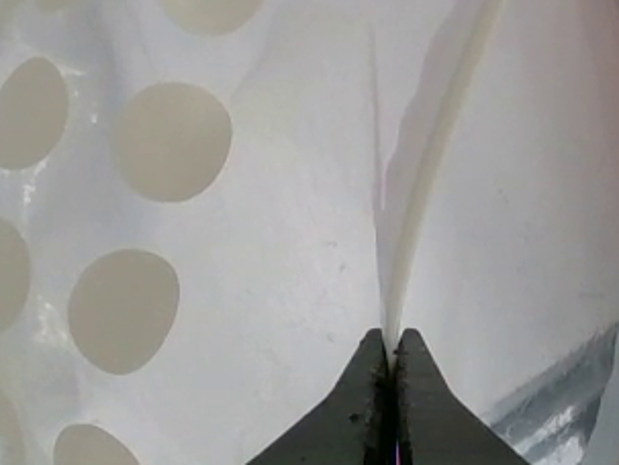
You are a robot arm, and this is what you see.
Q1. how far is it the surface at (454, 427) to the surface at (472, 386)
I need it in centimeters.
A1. 35.4 cm

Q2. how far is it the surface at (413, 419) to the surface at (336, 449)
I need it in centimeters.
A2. 1.3 cm

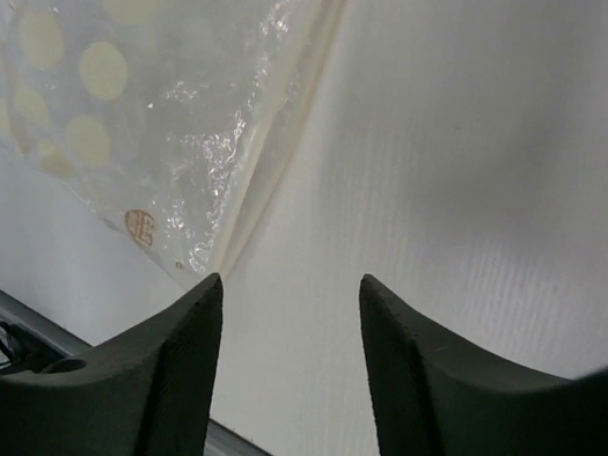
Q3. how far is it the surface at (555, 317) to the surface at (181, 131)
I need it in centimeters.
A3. 25.5 cm

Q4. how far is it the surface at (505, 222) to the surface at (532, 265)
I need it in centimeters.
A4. 2.2 cm

